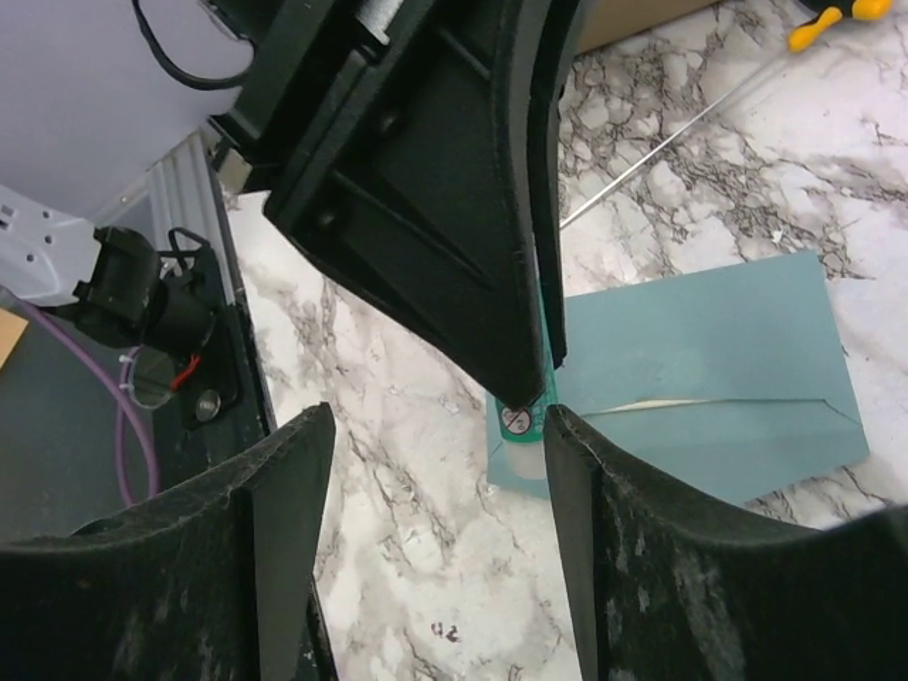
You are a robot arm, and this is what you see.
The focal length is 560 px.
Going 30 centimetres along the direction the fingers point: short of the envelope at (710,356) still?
no
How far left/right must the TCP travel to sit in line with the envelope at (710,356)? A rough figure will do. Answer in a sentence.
I need to move sideways to line up with the envelope at (710,356), and the move is 16 centimetres to the right.
